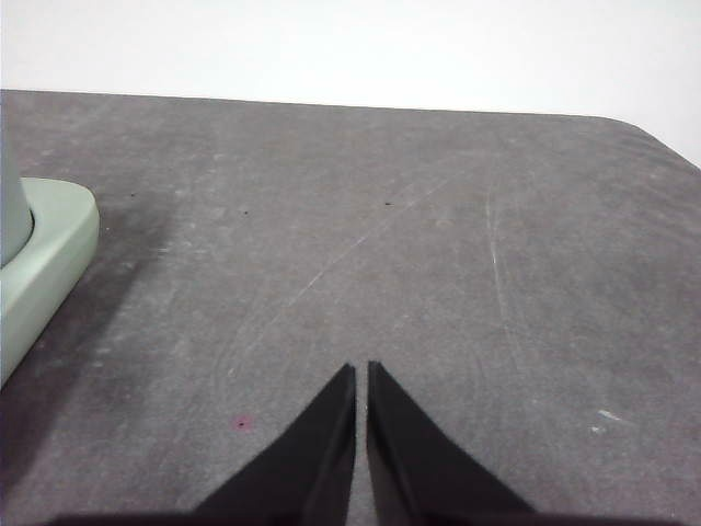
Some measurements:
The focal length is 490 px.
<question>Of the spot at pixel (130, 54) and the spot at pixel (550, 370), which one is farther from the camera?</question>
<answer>The spot at pixel (130, 54)</answer>
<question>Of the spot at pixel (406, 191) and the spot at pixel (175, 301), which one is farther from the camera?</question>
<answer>The spot at pixel (406, 191)</answer>
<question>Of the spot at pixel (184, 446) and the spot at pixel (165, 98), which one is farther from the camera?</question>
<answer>The spot at pixel (165, 98)</answer>
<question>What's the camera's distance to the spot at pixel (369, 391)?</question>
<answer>Approximately 4.2 inches</answer>
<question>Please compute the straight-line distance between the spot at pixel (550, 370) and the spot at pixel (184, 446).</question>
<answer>Approximately 8.0 inches</answer>
